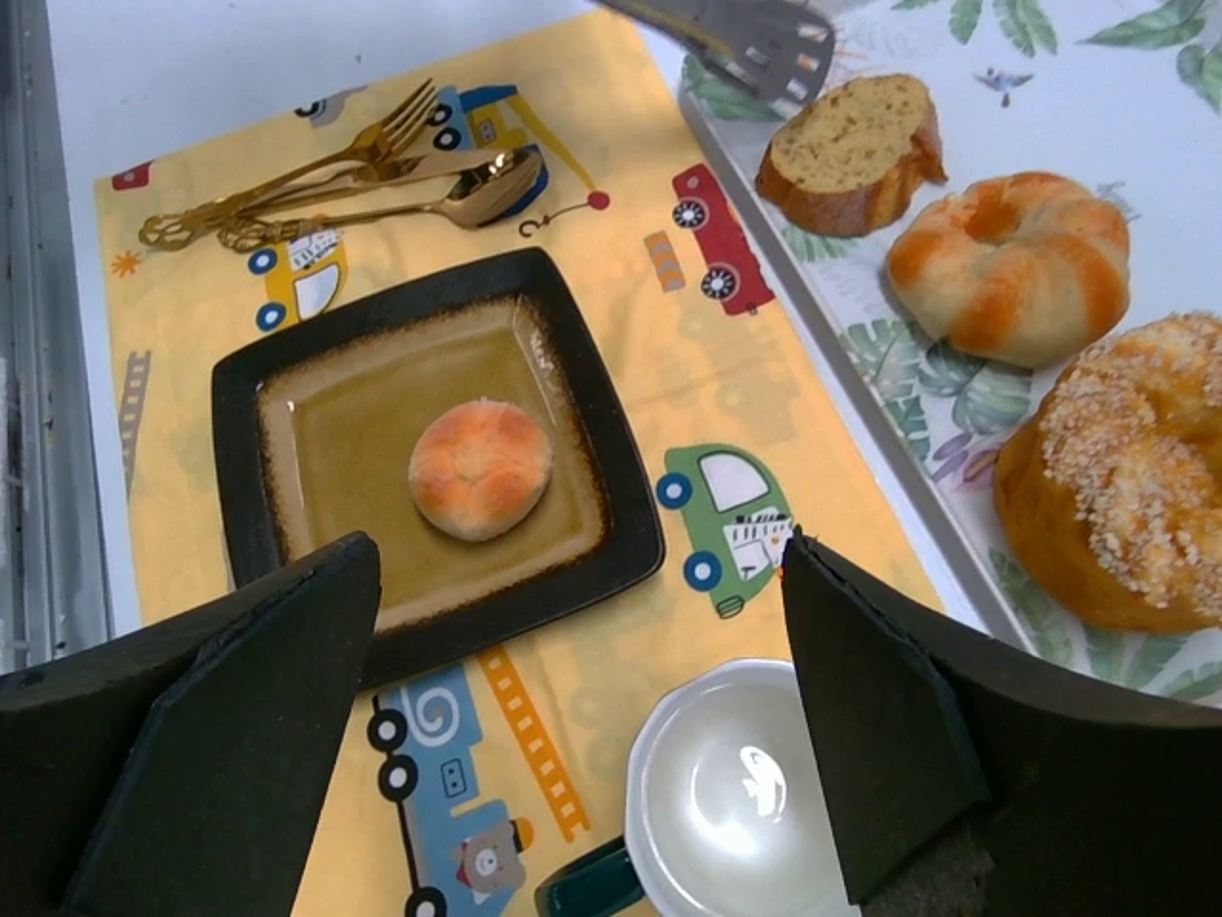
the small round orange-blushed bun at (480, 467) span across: 69 mm.
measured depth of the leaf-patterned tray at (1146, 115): 424 mm.
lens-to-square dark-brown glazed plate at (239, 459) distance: 373 mm.
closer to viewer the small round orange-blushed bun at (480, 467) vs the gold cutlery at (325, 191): The small round orange-blushed bun.
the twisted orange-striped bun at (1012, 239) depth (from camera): 365 mm.
